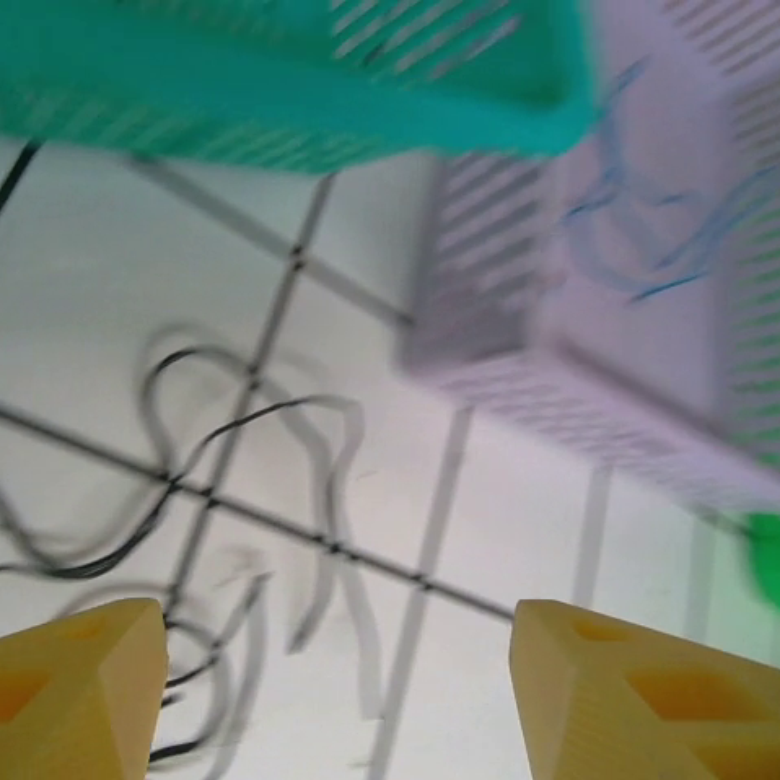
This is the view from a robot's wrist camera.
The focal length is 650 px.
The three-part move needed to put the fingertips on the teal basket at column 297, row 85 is 0.009 metres left, 0.071 metres up and 0.085 metres forward.
